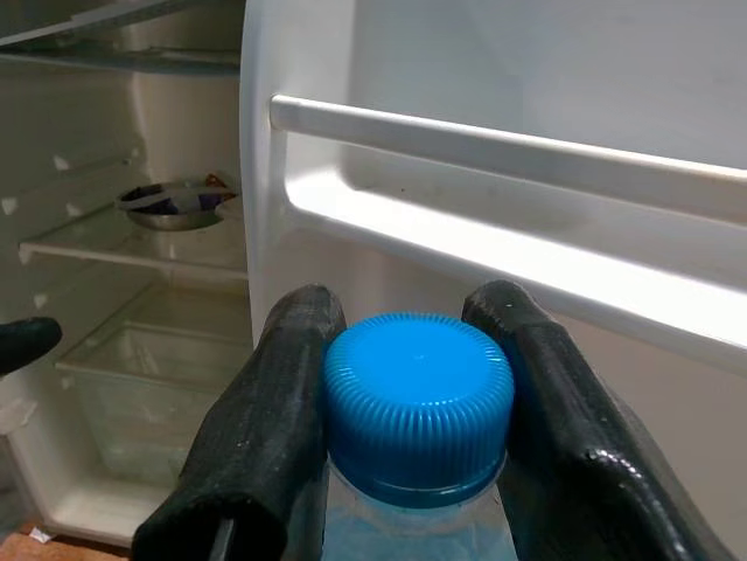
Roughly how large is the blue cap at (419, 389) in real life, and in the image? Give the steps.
True span ≈ 3.0 cm
Endpoints: (419, 314), (419, 507)
Apparent span = 507 - 314 = 193 px
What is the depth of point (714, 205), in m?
0.129
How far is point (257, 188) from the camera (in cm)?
24.6
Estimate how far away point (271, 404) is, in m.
0.060
